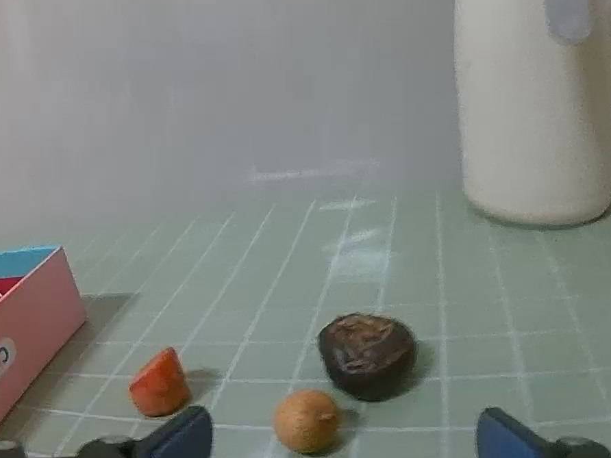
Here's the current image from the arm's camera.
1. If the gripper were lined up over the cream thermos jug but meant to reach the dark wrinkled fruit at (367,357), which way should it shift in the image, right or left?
Left
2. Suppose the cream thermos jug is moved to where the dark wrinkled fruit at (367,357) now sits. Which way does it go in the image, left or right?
Left
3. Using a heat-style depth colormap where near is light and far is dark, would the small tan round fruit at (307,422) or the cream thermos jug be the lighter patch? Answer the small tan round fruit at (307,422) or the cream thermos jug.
The small tan round fruit
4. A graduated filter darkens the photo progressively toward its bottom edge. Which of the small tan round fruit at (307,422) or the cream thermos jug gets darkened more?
The small tan round fruit
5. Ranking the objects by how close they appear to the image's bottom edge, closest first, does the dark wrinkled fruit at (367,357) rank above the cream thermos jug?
Yes
